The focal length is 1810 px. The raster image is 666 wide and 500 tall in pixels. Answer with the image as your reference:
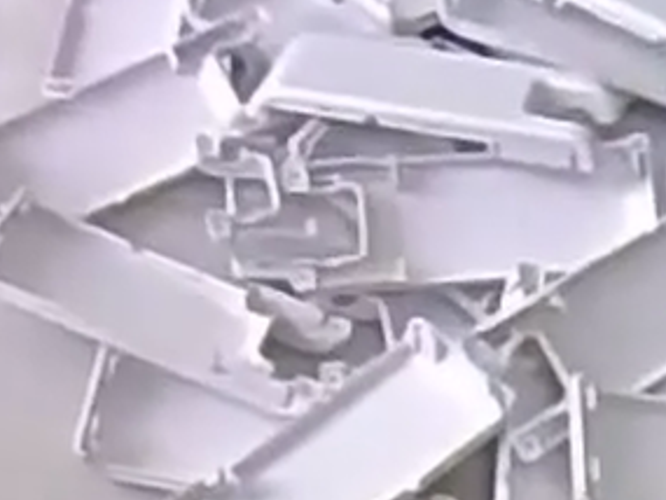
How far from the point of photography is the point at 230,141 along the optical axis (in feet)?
1.786

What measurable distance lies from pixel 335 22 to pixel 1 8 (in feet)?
0.451

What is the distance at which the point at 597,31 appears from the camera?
0.562 metres

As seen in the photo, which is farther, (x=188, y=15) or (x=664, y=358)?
(x=188, y=15)

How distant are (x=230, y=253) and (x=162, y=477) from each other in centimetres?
7.6

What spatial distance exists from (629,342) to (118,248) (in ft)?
0.487

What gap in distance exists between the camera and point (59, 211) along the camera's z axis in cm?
53.0

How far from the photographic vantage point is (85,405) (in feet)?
1.620

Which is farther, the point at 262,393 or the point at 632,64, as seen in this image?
the point at 632,64

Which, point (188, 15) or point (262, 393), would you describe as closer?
point (262, 393)

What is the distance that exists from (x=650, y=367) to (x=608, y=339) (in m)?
0.014

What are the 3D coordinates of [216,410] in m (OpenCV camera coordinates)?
(-0.032, 0.044, 0.496)

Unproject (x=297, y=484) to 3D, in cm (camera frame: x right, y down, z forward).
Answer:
(-0.9, 6.2, 47.9)

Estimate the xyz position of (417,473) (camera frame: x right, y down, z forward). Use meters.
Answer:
(0.022, 0.058, 0.476)

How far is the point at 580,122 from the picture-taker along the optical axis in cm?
53.2

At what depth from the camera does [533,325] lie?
498mm

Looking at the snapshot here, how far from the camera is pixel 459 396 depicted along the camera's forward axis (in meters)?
0.488

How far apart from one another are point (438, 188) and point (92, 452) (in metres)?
0.128

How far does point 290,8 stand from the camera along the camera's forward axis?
581mm

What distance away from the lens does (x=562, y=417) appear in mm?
490
